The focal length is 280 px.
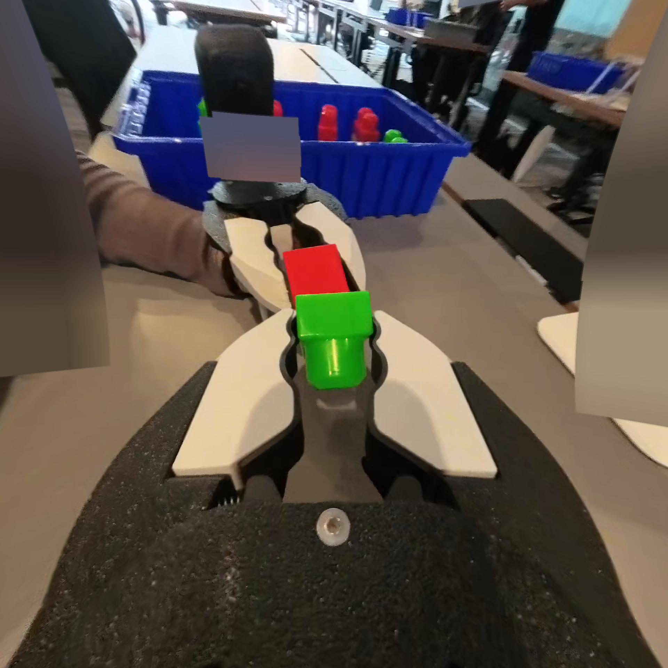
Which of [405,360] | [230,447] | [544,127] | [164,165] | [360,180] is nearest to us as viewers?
[230,447]

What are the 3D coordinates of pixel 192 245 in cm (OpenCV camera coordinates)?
(-13.7, -8.6, 27.3)

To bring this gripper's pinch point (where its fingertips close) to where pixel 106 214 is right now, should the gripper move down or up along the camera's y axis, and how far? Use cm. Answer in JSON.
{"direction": "up", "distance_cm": 10.7}

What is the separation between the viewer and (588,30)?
121.35 inches

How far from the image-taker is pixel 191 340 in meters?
0.254

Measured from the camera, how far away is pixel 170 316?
26.7cm

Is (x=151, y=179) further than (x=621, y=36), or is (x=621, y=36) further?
(x=621, y=36)

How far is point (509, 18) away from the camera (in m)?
2.601

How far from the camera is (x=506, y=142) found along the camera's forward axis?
2007 millimetres

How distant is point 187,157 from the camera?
292 millimetres

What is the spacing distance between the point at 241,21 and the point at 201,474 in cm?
300.4

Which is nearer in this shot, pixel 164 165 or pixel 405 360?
pixel 405 360

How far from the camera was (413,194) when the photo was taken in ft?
1.371

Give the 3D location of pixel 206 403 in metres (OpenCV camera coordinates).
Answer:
(-0.035, 0.019, 0.077)

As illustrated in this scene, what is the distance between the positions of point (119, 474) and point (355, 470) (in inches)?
6.70

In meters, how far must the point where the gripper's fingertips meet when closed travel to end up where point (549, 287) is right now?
0.375

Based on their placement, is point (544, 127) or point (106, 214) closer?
point (106, 214)

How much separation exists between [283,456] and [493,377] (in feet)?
0.853

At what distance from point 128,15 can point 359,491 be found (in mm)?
5263

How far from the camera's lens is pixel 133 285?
11.23 inches

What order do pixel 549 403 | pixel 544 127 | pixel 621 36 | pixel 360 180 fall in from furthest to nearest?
pixel 544 127, pixel 621 36, pixel 360 180, pixel 549 403

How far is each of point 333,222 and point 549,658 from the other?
202 millimetres

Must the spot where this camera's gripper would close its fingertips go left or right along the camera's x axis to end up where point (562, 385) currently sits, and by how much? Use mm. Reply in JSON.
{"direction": "right", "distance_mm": 224}

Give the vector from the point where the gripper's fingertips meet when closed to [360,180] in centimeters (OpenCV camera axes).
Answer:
(3.6, -19.4, 22.9)

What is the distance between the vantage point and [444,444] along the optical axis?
0.067 m

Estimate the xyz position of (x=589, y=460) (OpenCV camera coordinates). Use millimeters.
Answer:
(210, 104, 230)

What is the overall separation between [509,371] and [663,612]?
173mm
